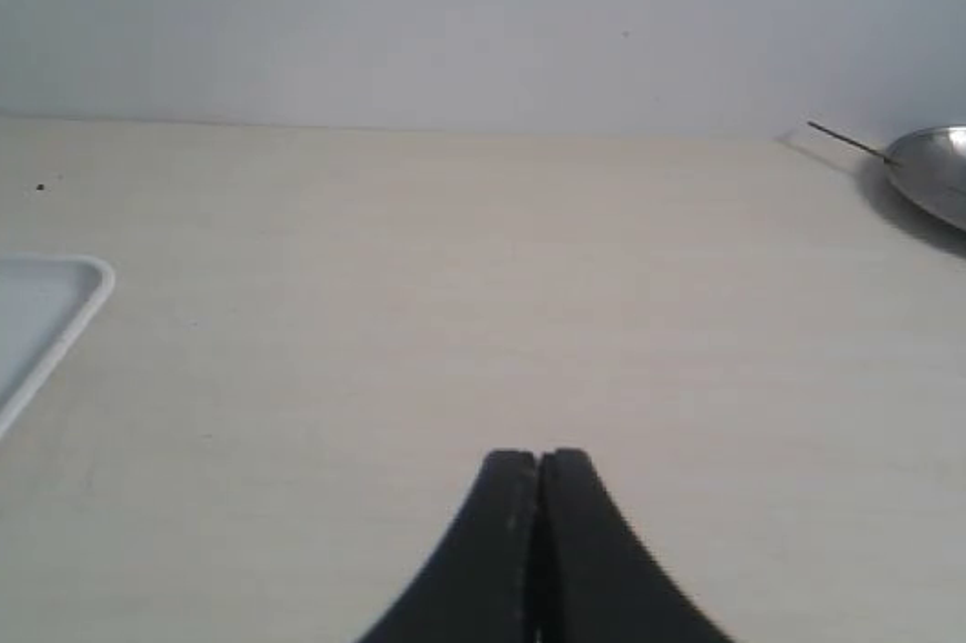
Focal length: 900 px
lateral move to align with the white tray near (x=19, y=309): 25.1 centimeters to the left
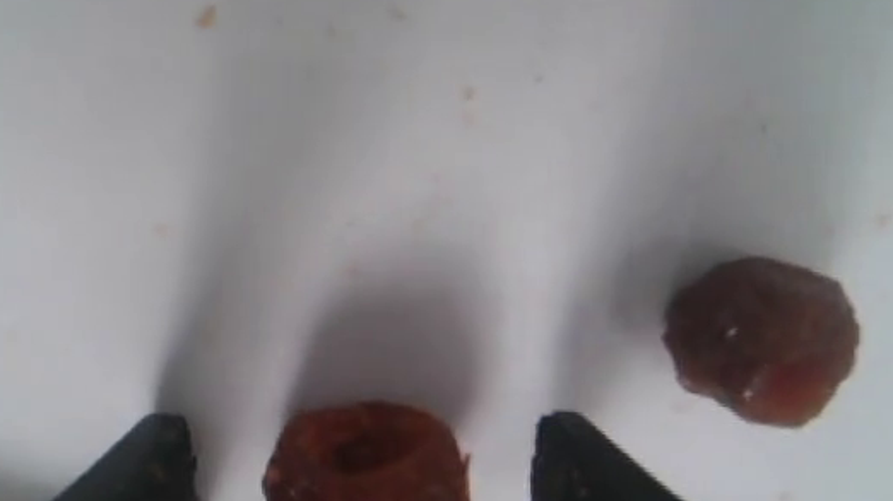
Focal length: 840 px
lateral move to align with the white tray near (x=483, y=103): 1.7 centimeters to the right
